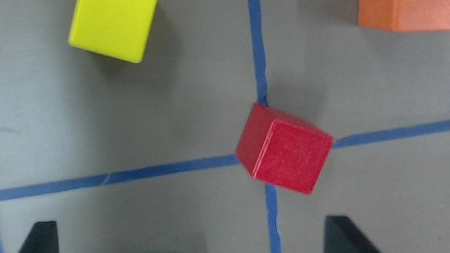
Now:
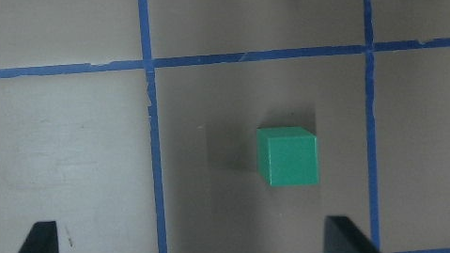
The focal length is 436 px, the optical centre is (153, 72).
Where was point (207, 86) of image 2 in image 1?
[63, 219]
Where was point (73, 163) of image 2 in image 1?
out of view
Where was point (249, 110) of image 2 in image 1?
[121, 242]
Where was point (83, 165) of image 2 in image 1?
out of view
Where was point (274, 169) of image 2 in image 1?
out of view
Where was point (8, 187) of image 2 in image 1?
out of view
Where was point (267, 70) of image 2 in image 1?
[139, 192]
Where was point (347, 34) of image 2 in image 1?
[238, 139]
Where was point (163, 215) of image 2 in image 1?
out of view
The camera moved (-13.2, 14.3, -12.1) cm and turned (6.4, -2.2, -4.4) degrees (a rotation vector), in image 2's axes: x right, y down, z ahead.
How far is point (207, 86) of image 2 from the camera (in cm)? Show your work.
In image 1: (63, 219)
Lens distortion: small
Corrected for the turn = (63, 219) rotated by (-6.4, 2.2, 4.4) degrees = (63, 267)
Disparity in y = 267 − 86 = 181 px
Pixels from centre = 267 − 72 = 195 px
Depth = (focal length × move down − pixels from centre × move ahead) / disparity = (436 × 14.3 − 195 × (-12.1)) / 181 = (6234.8 − (-2359.5)) / 181 = 8594.3 / 181 = 47.5 cm
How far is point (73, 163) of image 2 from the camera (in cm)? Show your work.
In image 1: out of view, so can't triangulate
Estimated depth ≈ 48.0 cm
